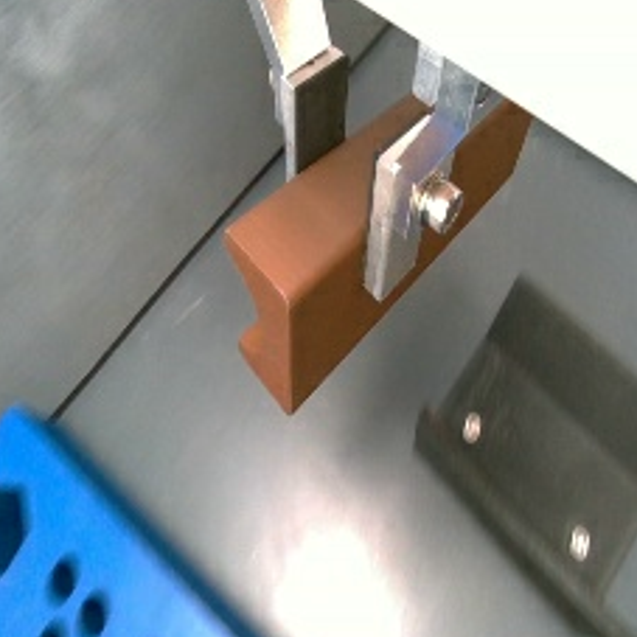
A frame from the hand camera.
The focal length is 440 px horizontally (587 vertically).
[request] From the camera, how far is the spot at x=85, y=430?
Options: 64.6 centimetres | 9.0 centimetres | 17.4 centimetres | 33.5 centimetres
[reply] 33.5 centimetres
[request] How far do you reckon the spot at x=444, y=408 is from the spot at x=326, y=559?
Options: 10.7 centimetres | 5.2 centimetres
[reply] 10.7 centimetres
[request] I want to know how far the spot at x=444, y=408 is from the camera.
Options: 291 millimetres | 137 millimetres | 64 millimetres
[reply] 291 millimetres
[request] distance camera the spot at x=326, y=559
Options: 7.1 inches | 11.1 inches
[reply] 11.1 inches
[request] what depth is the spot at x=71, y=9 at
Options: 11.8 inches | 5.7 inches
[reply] 11.8 inches
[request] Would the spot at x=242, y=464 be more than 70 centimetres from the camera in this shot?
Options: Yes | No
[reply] No
